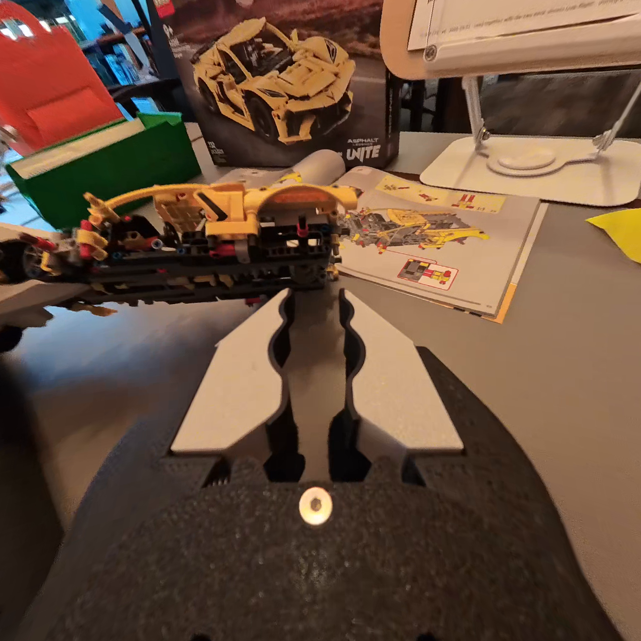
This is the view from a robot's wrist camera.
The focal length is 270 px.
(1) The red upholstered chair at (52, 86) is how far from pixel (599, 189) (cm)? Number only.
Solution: 123.4
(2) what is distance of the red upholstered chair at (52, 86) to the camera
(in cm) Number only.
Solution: 73.8
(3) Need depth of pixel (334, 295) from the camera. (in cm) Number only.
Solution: 26.7
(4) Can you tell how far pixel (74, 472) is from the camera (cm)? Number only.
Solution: 19.9
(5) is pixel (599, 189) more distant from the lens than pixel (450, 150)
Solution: no
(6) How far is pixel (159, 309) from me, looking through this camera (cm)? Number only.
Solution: 30.5
